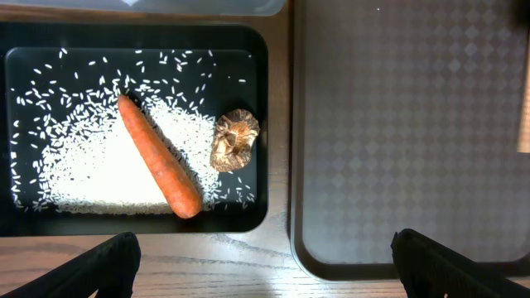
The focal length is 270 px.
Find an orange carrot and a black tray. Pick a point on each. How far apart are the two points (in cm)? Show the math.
Orange carrot: pixel (170, 176), depth: about 25.3 cm
Black tray: pixel (26, 37), depth: about 25.2 cm
Gap in the image plane: about 18.9 cm
Depth gap = 25.3 - 25.2 = 0.1 cm
Straight-line distance = sqrt(gap in the image plane^2 + depth gap^2) = sqrt(18.9^2 + 0.1^2) = 18.9 cm
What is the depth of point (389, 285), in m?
0.298
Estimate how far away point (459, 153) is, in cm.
29.2
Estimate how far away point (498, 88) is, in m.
0.290
